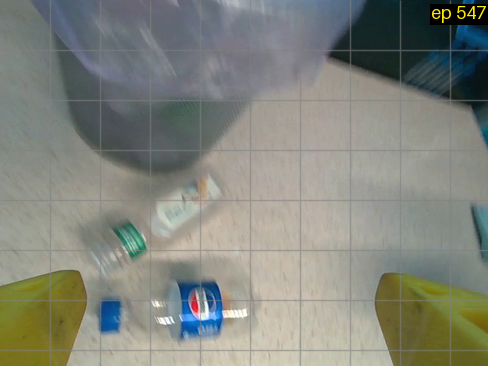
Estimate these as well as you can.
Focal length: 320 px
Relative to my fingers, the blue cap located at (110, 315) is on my left.
